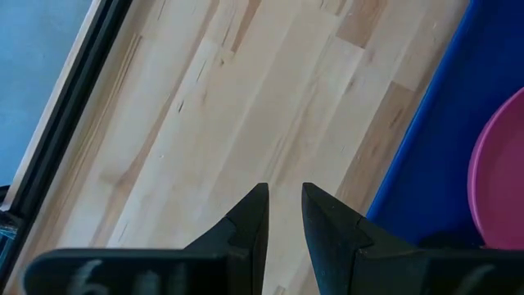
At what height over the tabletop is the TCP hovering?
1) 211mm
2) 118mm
1) 211mm
